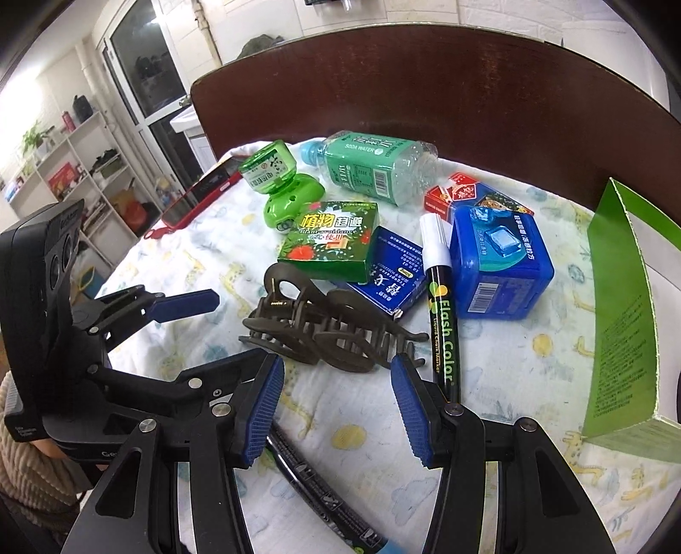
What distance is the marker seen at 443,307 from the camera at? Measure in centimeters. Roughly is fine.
14 centimeters

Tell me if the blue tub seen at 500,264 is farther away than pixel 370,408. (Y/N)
N

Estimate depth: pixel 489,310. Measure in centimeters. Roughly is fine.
14 centimeters

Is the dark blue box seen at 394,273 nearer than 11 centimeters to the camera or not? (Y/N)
N

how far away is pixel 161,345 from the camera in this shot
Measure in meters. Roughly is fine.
0.19 meters

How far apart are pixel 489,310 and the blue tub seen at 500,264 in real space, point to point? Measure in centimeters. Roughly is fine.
4 centimeters

